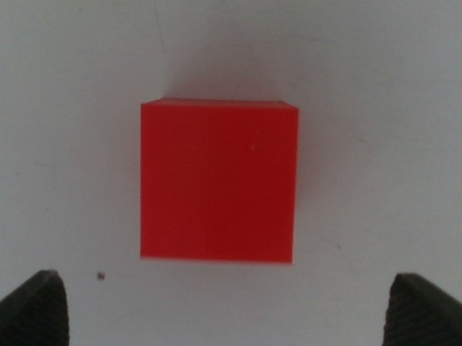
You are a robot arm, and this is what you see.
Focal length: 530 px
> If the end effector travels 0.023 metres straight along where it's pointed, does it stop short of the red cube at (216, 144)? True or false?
True.
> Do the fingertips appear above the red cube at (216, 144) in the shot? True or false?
False.
